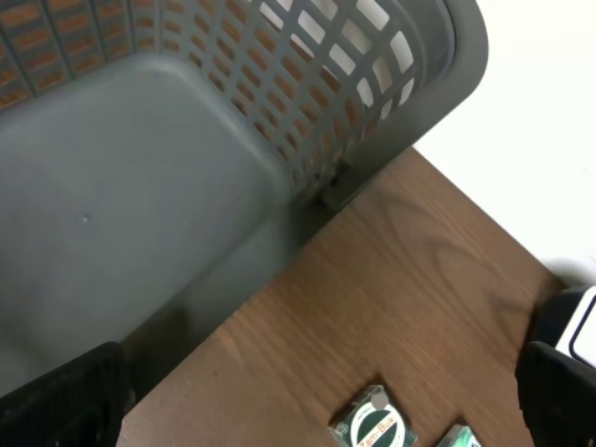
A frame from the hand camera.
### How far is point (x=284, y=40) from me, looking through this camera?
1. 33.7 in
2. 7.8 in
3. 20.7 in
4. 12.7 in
4. 12.7 in

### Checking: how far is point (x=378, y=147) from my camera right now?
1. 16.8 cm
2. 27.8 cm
1. 16.8 cm

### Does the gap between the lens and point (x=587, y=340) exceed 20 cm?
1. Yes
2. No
1. Yes

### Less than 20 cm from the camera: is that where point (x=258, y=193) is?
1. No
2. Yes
1. No

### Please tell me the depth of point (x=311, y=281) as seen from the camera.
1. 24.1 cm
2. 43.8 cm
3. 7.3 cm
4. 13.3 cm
2. 43.8 cm

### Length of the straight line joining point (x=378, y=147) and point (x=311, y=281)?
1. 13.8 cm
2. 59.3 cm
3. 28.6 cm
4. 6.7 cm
3. 28.6 cm

